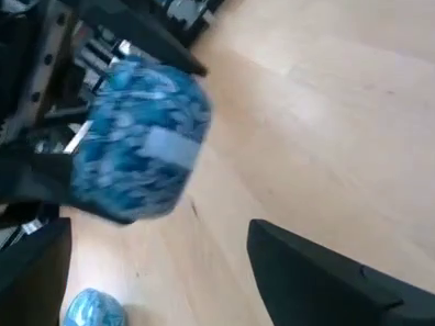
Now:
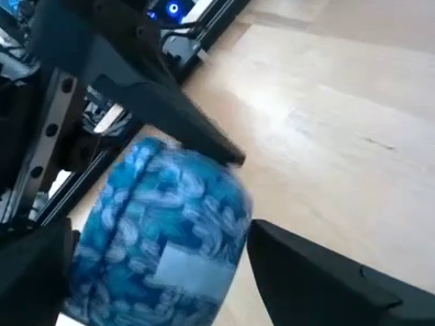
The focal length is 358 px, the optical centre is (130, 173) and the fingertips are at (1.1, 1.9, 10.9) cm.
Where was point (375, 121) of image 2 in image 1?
[375, 67]
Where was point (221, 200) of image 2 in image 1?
[191, 97]
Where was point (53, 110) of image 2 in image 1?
[49, 41]
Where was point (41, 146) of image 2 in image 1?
[39, 73]
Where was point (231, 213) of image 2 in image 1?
[198, 106]
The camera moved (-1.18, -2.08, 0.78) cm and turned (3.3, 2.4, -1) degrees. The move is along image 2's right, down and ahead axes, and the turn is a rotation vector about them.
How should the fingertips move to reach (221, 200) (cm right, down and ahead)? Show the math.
In image 1: (191, 97)
Lens distortion: small
With the camera's turn undone = (191, 97) rotated by (-3.3, -2.4, 1) degrees = (176, 120)
Disparity in y = 120 - 200 = -80 px
Pixels from centre = 120 - 173 = -53 px
Depth = (focal length * move down - pixels from centre * move ahead) / disparity = (358 * (-2.08) - (-53) * 0.78) / (-80) = (-744.64 - (-41.34)) / (-80) = -703.3 / (-80) = 8.8 cm
Right of the camera = (x - centre x) * depth / focal length = (221 - 130) * 8.8 / 358 = 2.2 cm
Down from the camera = (y - centre y) * depth / focal length = (200 - 173) * 8.8 / 358 = 0.7 cm
From the fingertips = (right, down, depth) - fingertips = (2.2, 0.7, 8.8) - (1.1, 1.9, 10.9) = (1.1, -1.2, -2.1) cm
If I closed now, would that point be between the fingertips? no
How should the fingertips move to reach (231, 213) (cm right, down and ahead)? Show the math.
In image 1: (198, 106)
Lens distortion: small
With the camera's turn undone = (198, 106) rotated by (-3.3, -2.4, 1) degrees = (183, 129)
Disparity in y = 129 - 213 = -84 px
Pixels from centre = 129 - 173 = -44 px
Depth = (focal length * move down - pixels from centre * move ahead) / disparity = (358 * (-2.08) - (-44) * 0.78) / (-84) = (-744.64 - (-34.32)) / (-84) = -710.32 / (-84) = 8.5 cm
Right of the camera = (x - centre x) * depth / focal length = (231 - 130) * 8.5 / 358 = 2.4 cm
Down from the camera = (y - centre y) * depth / focal length = (213 - 173) * 8.5 / 358 = 0.9 cm
From the fingertips = (right, down, depth) - fingertips = (2.4, 0.9, 8.5) - (1.1, 1.9, 10.9) = (1.3, -1.0, -2.4) cm
If I closed now, would that point be between the fingertips? maybe
